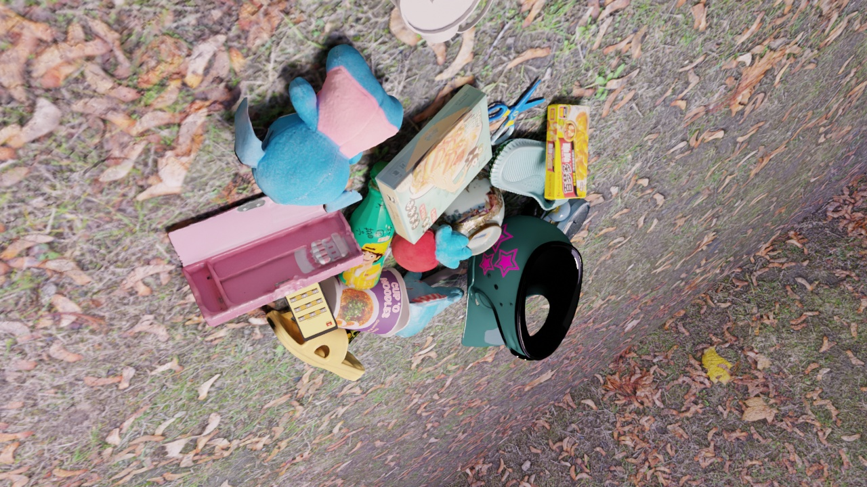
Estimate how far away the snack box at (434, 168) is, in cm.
87.9
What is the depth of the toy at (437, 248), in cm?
99.5
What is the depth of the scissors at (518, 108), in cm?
95.7
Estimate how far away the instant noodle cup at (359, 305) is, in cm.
103.3
